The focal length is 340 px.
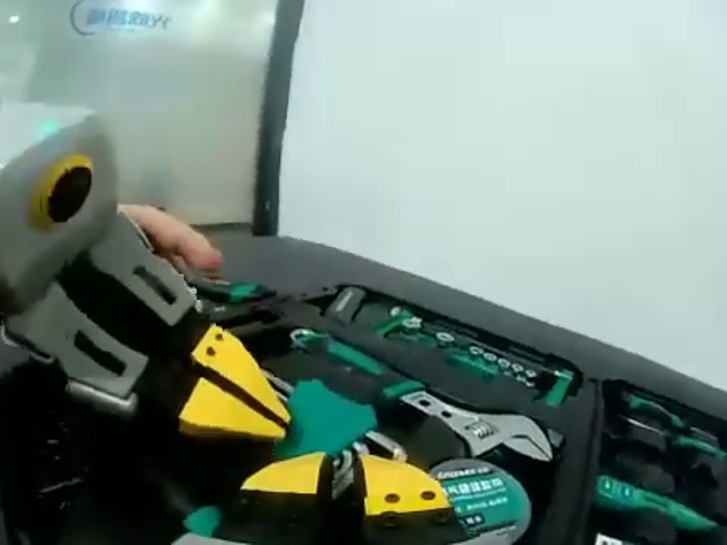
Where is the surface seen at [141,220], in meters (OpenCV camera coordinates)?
(-0.119, -0.031, 0.155)

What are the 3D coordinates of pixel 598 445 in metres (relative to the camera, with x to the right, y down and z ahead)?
(0.147, 0.102, 0.152)

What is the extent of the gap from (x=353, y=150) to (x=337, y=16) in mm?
361

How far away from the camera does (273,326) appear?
0.263 metres

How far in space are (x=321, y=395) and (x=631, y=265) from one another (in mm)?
450

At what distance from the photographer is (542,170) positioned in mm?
441

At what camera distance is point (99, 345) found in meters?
0.103

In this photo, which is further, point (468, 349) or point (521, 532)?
point (468, 349)

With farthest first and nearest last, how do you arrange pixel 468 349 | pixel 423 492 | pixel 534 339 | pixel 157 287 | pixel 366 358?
pixel 534 339, pixel 468 349, pixel 366 358, pixel 157 287, pixel 423 492

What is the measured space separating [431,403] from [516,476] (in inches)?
2.82

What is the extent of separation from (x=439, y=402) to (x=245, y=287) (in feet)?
0.946

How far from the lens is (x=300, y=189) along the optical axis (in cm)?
79.7

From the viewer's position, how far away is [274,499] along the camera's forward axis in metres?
0.068

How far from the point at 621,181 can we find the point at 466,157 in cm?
25.2

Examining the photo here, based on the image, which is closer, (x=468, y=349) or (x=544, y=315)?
(x=468, y=349)

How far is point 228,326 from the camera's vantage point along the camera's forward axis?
0.257 metres

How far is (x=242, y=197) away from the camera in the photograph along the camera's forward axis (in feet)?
2.719

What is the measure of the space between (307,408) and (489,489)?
101mm

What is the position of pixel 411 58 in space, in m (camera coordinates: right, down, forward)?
(0.094, -0.404, 0.547)

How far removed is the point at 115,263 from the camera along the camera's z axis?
0.405 ft

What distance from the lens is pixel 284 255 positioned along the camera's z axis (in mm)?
619

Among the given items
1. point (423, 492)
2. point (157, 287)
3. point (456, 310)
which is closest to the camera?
point (423, 492)

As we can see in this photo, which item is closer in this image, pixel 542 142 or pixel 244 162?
pixel 542 142
